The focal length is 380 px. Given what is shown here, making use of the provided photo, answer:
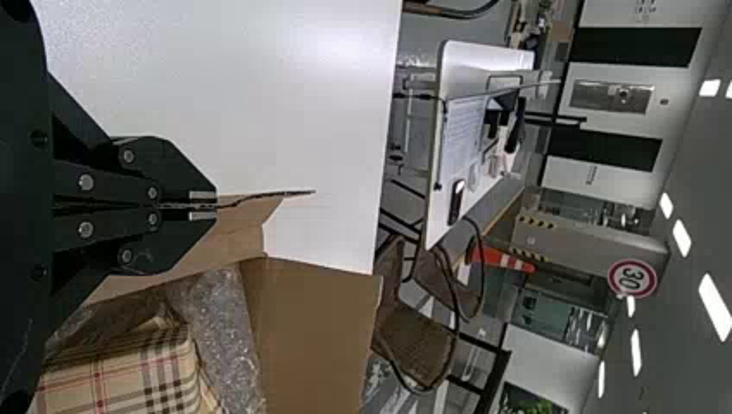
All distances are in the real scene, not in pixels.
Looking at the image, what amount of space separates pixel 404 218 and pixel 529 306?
25.791 ft

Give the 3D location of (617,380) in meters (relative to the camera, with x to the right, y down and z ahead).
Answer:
(4.886, 3.417, 7.208)

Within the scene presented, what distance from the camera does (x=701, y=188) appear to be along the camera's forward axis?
568.8cm

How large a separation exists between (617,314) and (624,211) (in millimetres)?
2379

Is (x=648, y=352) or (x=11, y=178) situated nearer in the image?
(x=11, y=178)

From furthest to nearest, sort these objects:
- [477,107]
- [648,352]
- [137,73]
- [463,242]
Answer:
[648,352] > [463,242] > [477,107] > [137,73]

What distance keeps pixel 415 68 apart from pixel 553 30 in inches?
158.04

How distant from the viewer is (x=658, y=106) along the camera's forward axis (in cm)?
790.5

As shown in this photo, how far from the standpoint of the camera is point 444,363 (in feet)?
5.438

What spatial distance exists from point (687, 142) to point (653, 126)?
3.163ft

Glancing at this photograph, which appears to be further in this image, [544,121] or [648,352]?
[648,352]

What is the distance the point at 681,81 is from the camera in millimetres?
7622

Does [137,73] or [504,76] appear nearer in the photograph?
[137,73]

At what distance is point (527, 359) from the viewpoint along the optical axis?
865.3 centimetres

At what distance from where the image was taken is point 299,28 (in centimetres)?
34.4

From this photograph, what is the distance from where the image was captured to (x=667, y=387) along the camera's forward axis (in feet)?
16.060

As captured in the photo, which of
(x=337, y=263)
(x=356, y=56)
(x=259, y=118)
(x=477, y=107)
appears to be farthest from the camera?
(x=477, y=107)

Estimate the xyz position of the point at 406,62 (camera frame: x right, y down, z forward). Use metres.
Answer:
(0.247, -0.880, 2.295)

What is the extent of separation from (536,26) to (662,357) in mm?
4984

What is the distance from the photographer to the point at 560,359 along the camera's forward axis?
851.0 centimetres

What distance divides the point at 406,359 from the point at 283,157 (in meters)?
1.484

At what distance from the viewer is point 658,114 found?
7.935 meters

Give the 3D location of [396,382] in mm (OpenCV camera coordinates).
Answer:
(280, 1669, 3510)
